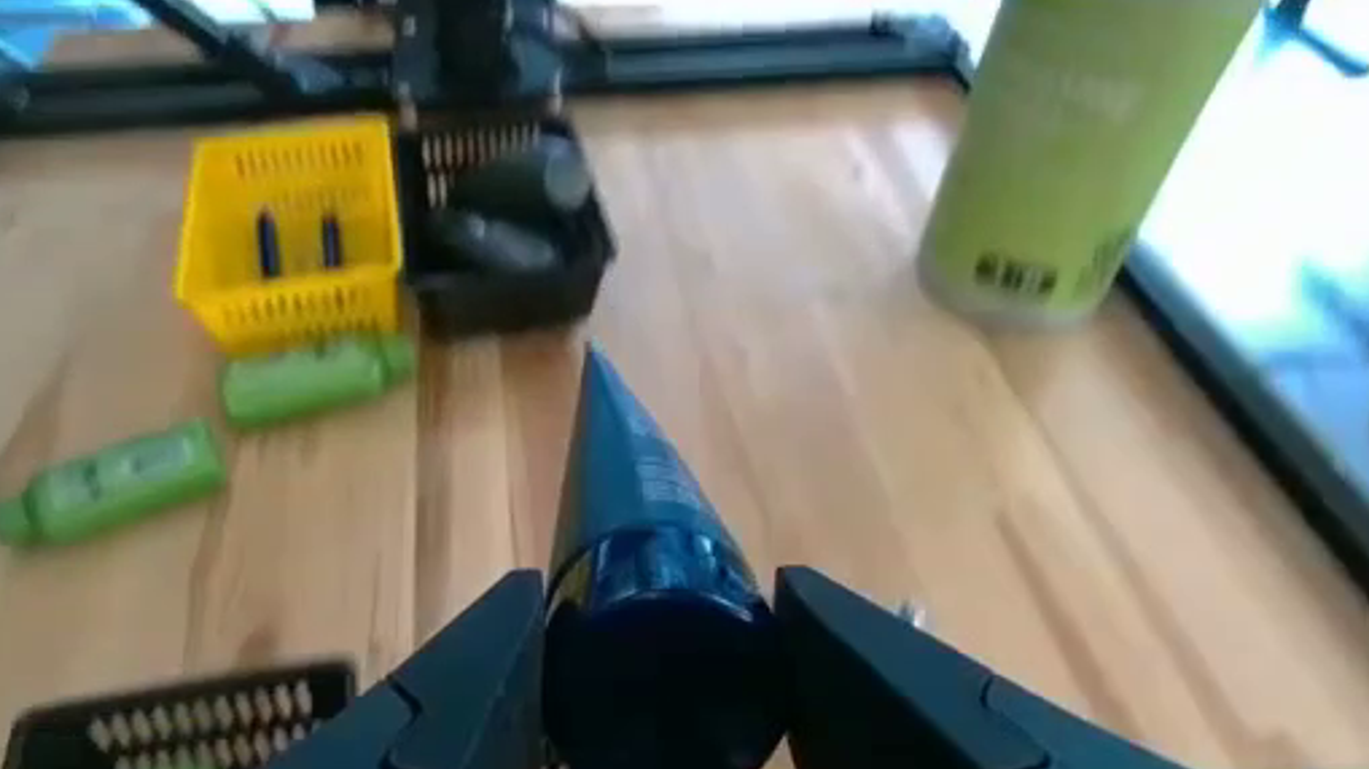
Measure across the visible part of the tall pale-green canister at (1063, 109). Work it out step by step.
Physical size ≈ 10.3 cm
Edge pixels: (980, 64), (1171, 168)
Size in the image = √((1171 − 980)² + (168 − 64)²) = 217 px
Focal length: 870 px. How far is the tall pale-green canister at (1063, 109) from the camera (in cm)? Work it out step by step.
Depth = focal length × physical size / size in the image = 870 × 10.3 / 217 = 41.3 cm
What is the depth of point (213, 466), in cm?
40.3
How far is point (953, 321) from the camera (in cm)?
49.4
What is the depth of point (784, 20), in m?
0.71
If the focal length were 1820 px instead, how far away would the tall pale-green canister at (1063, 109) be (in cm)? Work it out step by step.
Depth = focal length × physical size / size in the image = 1820 × 10.3 / 217 = 86.4 cm
